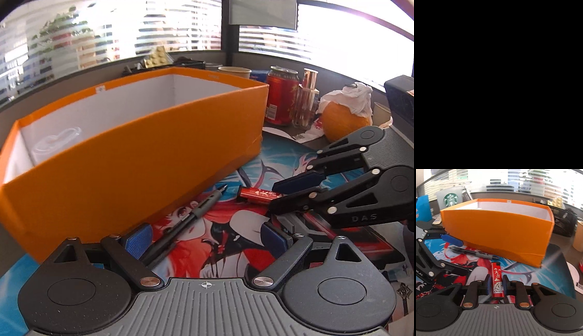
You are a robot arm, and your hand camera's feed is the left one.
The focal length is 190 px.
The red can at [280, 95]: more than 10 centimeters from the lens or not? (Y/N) Y
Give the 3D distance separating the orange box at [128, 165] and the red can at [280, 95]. 30.9 centimeters
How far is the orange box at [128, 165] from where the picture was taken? 12.3 centimeters
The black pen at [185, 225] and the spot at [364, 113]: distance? 33.1 centimeters
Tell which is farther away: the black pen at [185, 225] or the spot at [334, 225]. the black pen at [185, 225]
